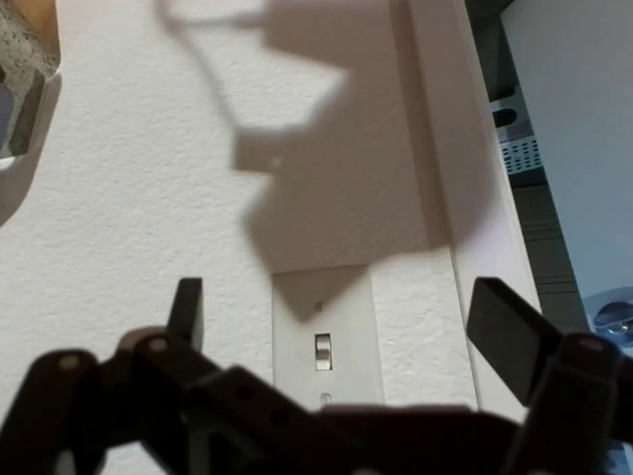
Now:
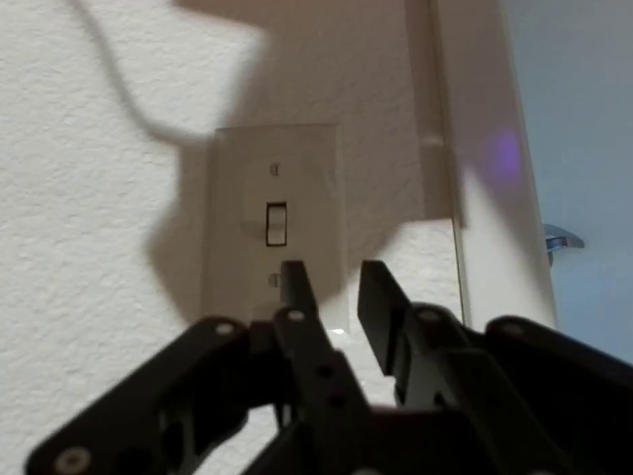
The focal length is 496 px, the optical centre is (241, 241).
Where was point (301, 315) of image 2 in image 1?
on the gripper
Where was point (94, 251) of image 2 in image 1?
hidden
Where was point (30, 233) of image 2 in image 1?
hidden
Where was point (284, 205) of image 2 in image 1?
[328, 335]
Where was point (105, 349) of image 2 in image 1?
hidden
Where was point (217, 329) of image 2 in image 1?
on the gripper
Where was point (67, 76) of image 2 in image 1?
[157, 237]
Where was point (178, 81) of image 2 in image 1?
[240, 236]
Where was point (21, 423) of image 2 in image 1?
out of view
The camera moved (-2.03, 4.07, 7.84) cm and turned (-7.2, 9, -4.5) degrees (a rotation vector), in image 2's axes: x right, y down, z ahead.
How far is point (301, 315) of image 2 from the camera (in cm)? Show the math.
Same point in image 1: it moves with the camera, so can't triangulate
Depth ≈ 12.8 cm
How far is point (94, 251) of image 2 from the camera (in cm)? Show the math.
Same point in image 1: hidden, so can't triangulate
Depth ≈ 26.3 cm
